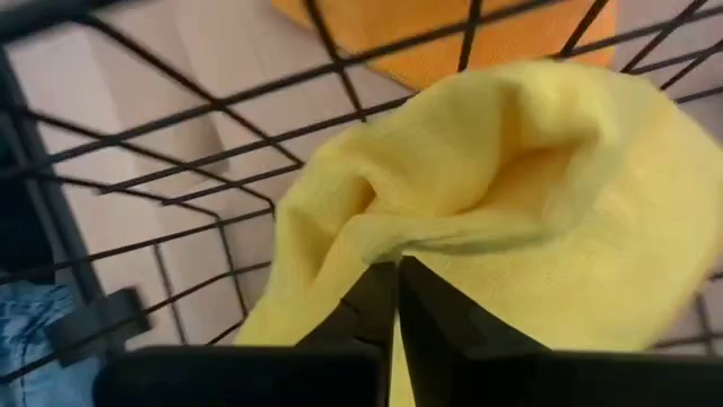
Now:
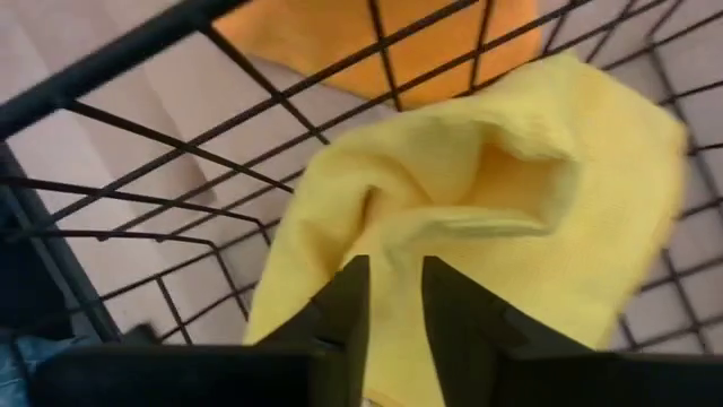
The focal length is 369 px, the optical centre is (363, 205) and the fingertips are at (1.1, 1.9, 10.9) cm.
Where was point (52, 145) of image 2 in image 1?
[62, 77]
